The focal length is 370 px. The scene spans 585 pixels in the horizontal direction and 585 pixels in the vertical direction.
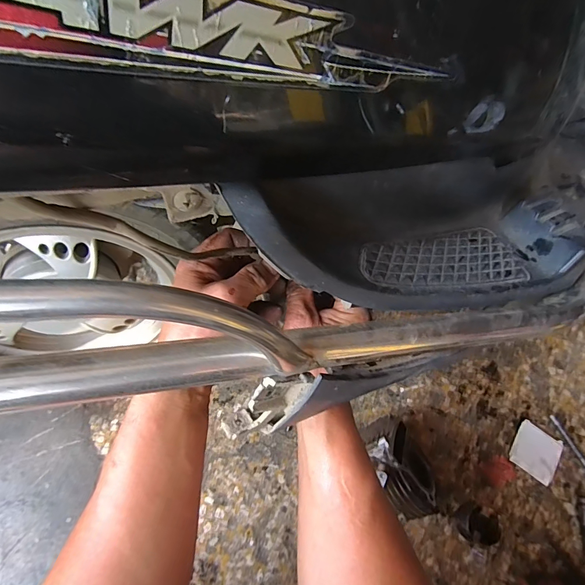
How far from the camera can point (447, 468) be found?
1.963ft

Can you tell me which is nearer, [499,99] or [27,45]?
[27,45]

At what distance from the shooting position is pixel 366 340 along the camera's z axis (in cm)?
19.9

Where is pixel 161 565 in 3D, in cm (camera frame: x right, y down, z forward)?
(-8.4, 17.4, 23.9)

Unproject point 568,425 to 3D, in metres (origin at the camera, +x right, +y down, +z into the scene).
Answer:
(0.468, 0.225, 0.635)

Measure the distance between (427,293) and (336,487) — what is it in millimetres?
160

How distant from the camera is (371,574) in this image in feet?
0.840

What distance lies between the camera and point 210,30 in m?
0.104

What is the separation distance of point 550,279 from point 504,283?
1.80 inches

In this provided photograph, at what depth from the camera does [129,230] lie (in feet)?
0.627

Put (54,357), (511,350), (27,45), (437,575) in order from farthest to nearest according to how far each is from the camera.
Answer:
1. (511,350)
2. (437,575)
3. (54,357)
4. (27,45)

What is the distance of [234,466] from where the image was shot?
57.4 cm

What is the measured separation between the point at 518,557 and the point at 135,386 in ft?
2.170

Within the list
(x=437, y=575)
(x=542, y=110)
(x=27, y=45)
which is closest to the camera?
(x=27, y=45)

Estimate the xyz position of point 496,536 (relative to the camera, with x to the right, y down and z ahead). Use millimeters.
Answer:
(294, 352, 541)

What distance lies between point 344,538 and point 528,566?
1.551 feet

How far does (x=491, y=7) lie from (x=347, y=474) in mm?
378

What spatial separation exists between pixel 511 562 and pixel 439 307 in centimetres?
54.9

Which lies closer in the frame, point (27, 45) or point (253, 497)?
point (27, 45)

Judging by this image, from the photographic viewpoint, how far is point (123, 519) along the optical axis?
236 millimetres

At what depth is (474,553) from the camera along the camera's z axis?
1.800 feet

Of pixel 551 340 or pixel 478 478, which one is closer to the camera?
pixel 478 478

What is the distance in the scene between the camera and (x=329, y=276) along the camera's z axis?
0.189 meters
